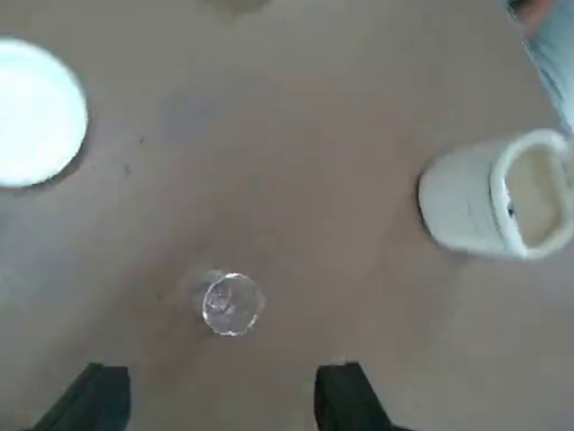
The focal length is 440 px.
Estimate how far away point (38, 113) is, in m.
0.409
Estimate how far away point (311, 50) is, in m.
0.523
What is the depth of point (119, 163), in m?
0.445
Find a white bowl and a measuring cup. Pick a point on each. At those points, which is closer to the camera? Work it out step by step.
White bowl: pixel (6, 110), depth ≈ 39.9 cm
Measuring cup: pixel (230, 303), depth ≈ 49.5 cm
Compare the depths: 39.9 < 49.5
Closer to the camera: white bowl
